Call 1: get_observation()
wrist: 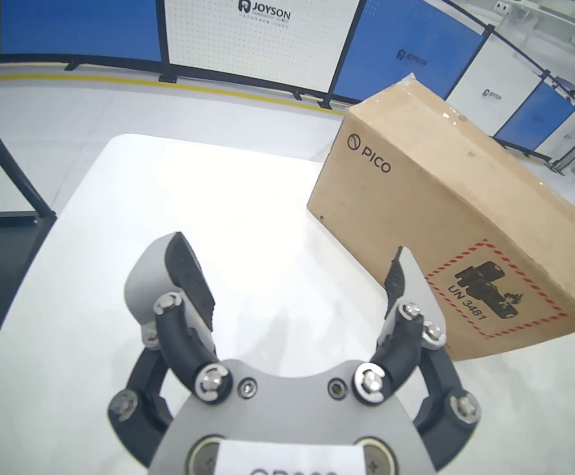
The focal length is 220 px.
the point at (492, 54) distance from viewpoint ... 204 centimeters.
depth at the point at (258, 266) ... 28 centimeters.
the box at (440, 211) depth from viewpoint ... 21 centimeters.
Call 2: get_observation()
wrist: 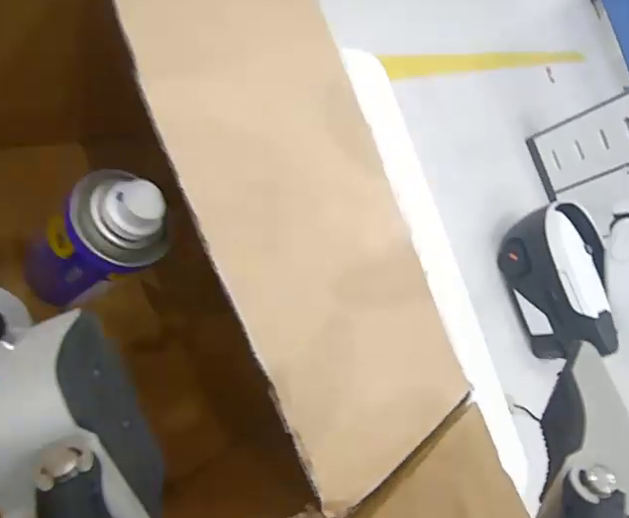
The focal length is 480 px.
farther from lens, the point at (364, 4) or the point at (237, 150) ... The point at (364, 4).
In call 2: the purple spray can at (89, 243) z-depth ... 20 centimeters.
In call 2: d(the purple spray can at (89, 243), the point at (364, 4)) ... 213 centimeters.
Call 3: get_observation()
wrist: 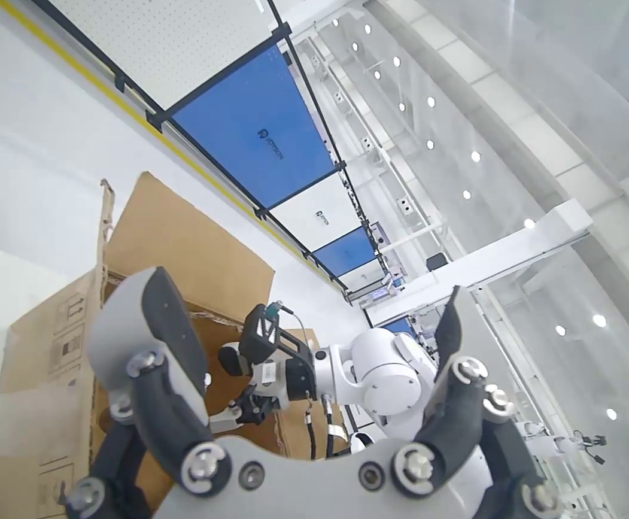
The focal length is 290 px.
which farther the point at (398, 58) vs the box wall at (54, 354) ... The point at (398, 58).
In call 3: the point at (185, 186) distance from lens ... 214 centimeters.
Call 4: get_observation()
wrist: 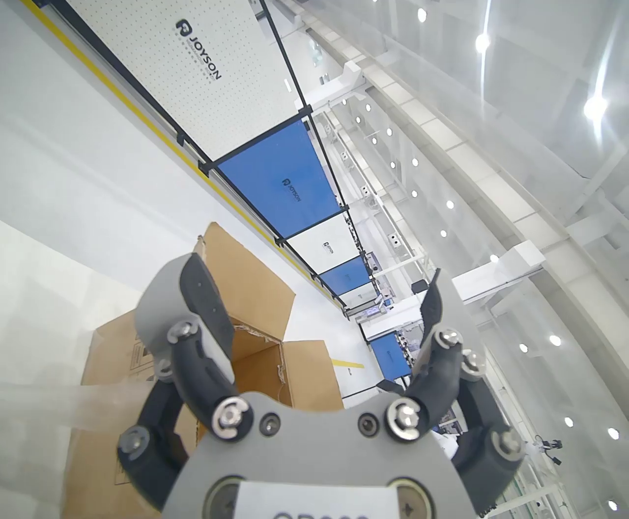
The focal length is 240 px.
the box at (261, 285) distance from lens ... 47 centimeters.
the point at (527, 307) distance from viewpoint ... 626 centimeters.
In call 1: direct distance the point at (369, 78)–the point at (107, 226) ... 266 centimeters.
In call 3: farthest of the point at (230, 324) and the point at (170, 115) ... The point at (170, 115).
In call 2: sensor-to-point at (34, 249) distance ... 25 centimeters.
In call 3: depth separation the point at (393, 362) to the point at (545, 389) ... 612 centimeters.
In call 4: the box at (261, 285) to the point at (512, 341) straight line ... 877 centimeters.
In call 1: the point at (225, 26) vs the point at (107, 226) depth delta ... 131 centimeters.
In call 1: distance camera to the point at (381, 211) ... 26 centimeters.
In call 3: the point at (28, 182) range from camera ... 101 centimeters.
